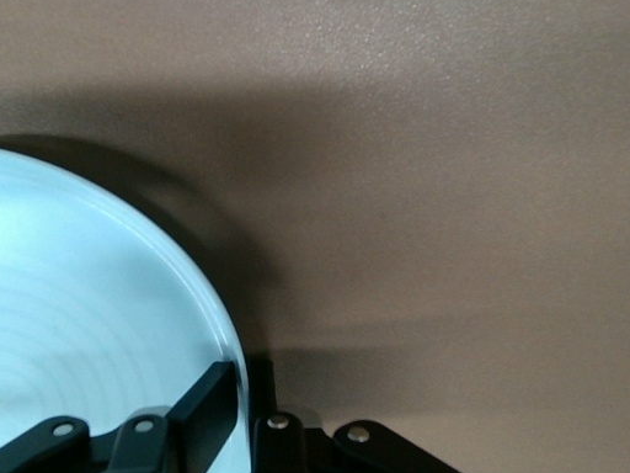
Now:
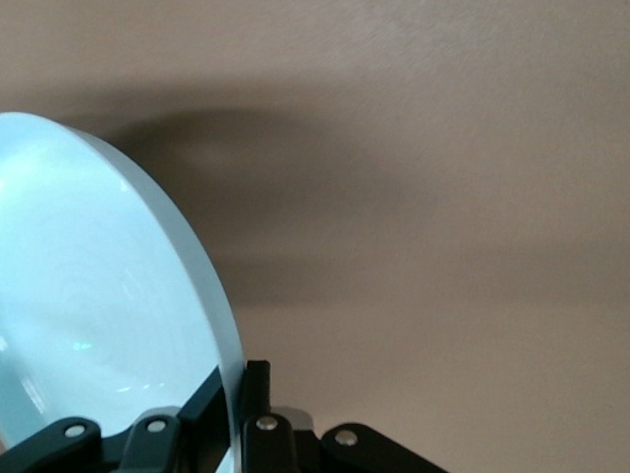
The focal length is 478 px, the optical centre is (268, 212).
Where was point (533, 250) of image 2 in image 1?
[575, 357]
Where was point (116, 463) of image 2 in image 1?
on the gripper
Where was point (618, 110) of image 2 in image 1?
out of view
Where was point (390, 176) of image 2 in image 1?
[332, 254]
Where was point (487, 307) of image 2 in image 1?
[507, 447]
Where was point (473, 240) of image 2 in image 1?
[476, 347]
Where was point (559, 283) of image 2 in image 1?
[621, 407]
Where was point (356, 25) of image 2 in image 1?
[250, 5]
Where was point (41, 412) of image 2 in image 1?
out of view
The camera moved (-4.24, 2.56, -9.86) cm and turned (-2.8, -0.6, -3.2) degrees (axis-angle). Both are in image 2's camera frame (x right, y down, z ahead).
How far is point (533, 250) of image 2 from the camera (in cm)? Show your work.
Same point in image 1: (575, 357)
Lens distortion: small
With the camera's turn undone = (575, 357) rotated by (2.8, 0.6, 3.2) degrees = (570, 350)
Shift in y = 350 - 250 = 100 px
Pixels from centre = 350 - 212 = 138 px
Depth = (focal length · move down - pixels from centre · move ahead) / shift = (478 · 2.56 - 138 · (-9.86)) / 100 = (1223.68 - (-1360.68)) / 100 = 2584.36 / 100 = 25.8 cm
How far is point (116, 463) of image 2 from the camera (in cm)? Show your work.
Same point in image 1: it moves with the camera, so can't triangulate
Estimated depth ≈ 10.4 cm
